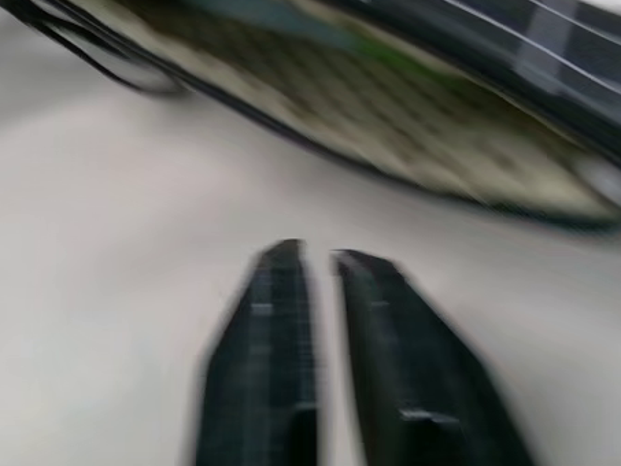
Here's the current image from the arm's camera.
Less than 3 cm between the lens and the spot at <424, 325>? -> No
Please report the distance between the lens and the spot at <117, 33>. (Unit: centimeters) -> 16.3
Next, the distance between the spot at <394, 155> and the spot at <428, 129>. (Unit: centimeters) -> 1.2
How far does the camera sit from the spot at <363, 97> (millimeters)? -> 150
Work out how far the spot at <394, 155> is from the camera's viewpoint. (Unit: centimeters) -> 15.0
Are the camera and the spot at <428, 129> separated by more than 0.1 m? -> Yes
